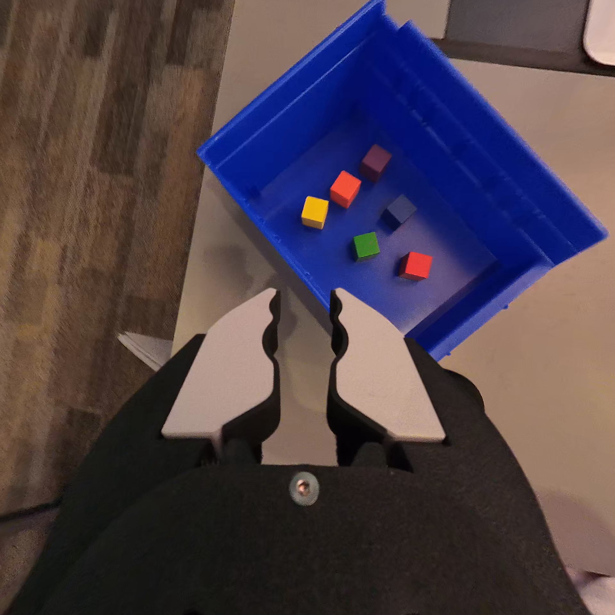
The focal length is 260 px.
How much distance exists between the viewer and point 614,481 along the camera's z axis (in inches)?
11.65

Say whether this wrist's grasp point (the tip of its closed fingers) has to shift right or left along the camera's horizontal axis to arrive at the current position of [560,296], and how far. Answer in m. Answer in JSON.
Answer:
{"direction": "right", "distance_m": 0.301}

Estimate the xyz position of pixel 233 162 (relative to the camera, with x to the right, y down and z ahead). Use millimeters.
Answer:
(-74, -144, 257)

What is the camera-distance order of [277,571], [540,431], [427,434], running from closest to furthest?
[277,571] → [427,434] → [540,431]

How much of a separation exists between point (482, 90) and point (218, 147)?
1.087ft

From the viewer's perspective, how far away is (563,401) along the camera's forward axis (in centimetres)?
30.1

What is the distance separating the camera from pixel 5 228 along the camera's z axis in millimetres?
1108

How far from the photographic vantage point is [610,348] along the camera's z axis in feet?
0.987

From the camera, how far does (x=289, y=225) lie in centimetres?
32.1

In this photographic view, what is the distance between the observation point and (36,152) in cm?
111.6

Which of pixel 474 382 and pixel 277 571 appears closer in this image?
pixel 277 571

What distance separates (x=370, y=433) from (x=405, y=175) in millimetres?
334

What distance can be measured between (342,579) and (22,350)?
159.6 cm

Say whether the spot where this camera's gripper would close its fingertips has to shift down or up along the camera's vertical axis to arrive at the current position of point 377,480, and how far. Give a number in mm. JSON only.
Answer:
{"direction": "down", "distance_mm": 42}

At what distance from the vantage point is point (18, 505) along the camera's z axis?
1.062 meters

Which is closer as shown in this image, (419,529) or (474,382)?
(419,529)

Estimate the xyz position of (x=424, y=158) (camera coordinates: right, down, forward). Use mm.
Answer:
(134, -172, 297)

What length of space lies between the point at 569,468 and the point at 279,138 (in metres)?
0.495

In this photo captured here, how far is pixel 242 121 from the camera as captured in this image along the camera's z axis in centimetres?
22.8

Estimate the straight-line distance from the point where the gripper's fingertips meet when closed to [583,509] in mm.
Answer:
426

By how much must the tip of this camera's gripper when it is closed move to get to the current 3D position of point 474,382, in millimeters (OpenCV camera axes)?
(199, 97, 163)

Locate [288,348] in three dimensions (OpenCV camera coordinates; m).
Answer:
(-0.024, 0.050, 0.317)

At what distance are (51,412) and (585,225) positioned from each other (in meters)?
1.624

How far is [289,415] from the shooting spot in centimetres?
31.4

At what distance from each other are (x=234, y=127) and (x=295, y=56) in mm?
197

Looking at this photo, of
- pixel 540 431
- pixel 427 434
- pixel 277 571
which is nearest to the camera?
pixel 277 571

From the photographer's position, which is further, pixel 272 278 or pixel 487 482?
pixel 272 278
